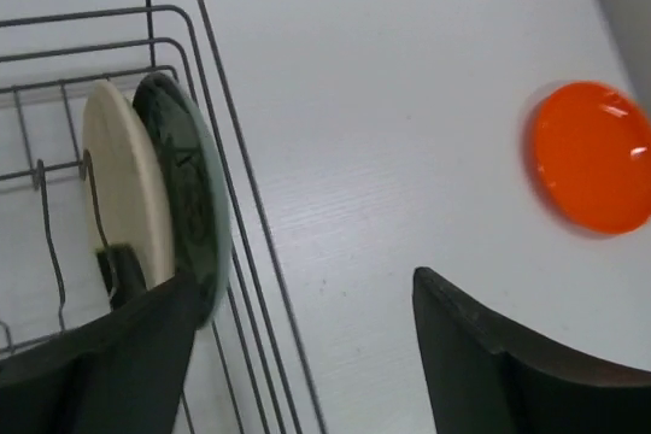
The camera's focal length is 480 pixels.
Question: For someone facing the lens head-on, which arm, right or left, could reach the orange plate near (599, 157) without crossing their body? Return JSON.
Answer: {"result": "left"}

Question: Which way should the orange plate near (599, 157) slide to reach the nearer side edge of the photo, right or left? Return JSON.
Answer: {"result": "right"}

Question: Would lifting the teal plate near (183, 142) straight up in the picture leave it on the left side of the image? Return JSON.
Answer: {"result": "yes"}

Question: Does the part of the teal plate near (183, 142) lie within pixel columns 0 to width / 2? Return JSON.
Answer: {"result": "yes"}

